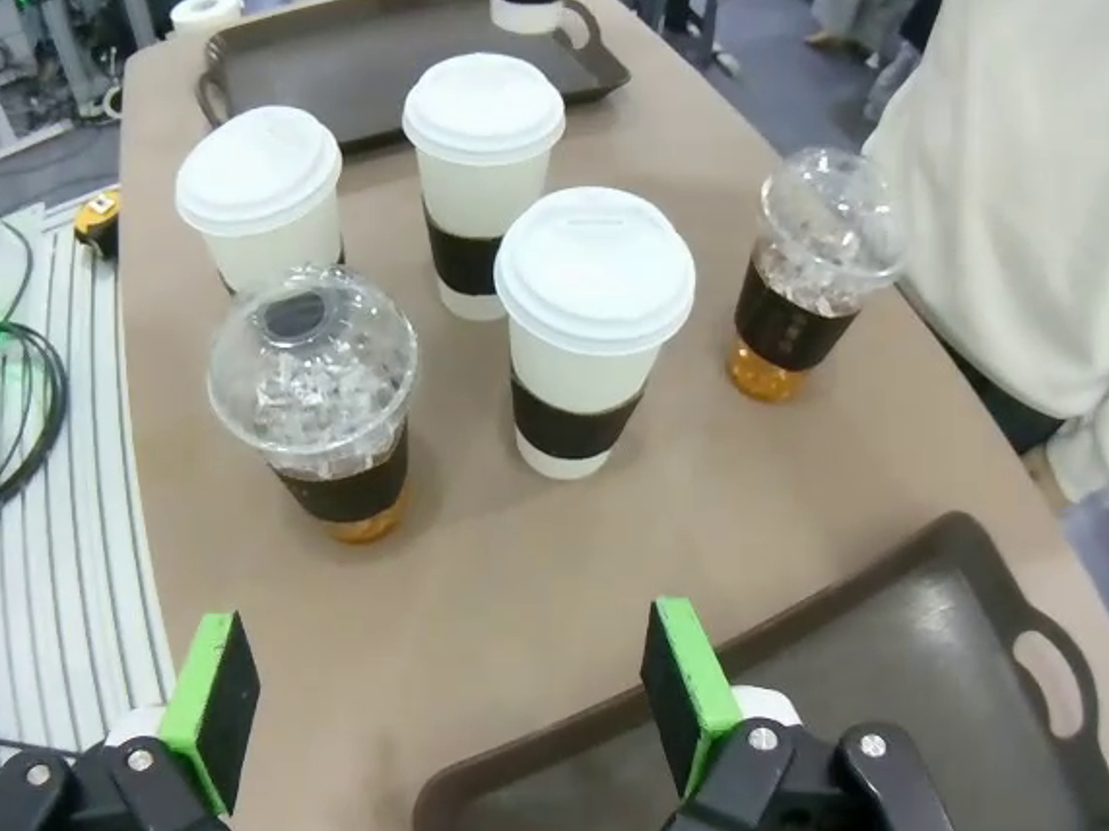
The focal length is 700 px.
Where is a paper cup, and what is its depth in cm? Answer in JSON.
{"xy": [484, 115], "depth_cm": 34.9}
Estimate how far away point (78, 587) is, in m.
0.504
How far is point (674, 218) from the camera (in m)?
0.557
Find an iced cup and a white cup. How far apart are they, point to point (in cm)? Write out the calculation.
Iced cup: pixel (315, 350), depth: about 25.8 cm
White cup: pixel (595, 276), depth: about 29.2 cm
Difference across the image: about 11.4 cm
Depth difference = 29.2 - 25.8 = 3.4 cm
Straight-line distance = sqrt(difference across the image^2 + depth difference^2) = sqrt(11.4^2 + 3.4^2) = 11.9 cm
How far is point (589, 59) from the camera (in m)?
0.666
